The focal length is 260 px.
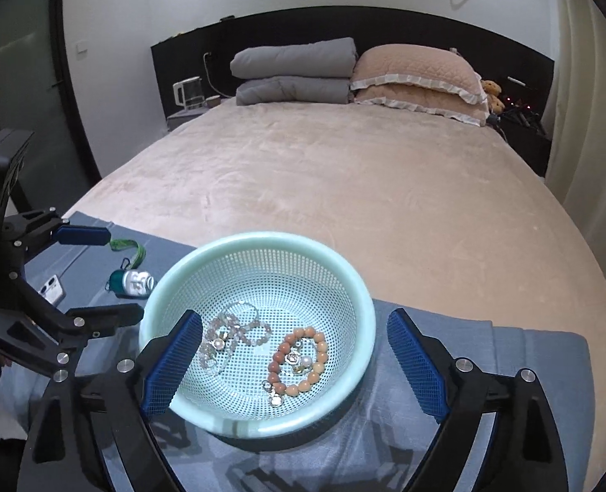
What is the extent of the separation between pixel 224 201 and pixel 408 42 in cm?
143.3

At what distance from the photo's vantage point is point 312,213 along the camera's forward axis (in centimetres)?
41.5

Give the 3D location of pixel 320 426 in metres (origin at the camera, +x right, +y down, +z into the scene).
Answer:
(0.018, 0.164, 0.192)

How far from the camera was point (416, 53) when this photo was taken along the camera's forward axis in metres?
0.877

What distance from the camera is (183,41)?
1.318 metres

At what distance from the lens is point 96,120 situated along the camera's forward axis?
1.196 meters

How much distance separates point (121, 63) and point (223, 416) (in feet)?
7.388

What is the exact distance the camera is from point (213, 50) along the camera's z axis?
1.340m

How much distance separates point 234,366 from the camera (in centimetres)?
23.5

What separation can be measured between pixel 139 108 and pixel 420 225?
2.188 meters

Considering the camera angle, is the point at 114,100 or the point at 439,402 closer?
the point at 439,402

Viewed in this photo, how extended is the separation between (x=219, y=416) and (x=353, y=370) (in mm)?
99

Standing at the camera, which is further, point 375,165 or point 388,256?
point 375,165

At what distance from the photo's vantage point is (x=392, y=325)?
11.0cm

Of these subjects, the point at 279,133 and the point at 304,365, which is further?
the point at 279,133

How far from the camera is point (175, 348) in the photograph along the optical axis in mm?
83

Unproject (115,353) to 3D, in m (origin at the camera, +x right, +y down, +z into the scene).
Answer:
(-0.230, 0.136, 0.234)

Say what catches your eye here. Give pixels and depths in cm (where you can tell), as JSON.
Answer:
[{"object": "bead bracelet", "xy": [299, 360]}, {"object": "basket", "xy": [366, 302], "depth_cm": 20.6}]
